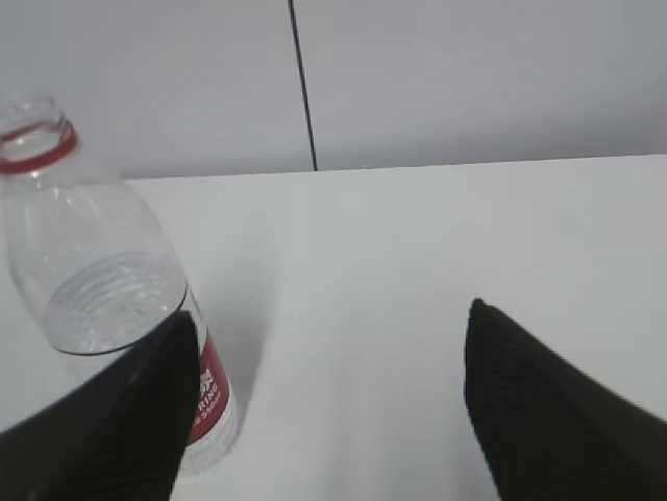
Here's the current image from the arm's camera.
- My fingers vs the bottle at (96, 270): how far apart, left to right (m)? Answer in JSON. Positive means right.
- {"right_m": -0.092}
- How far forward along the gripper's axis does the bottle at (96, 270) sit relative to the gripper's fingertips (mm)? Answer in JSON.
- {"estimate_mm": 82}
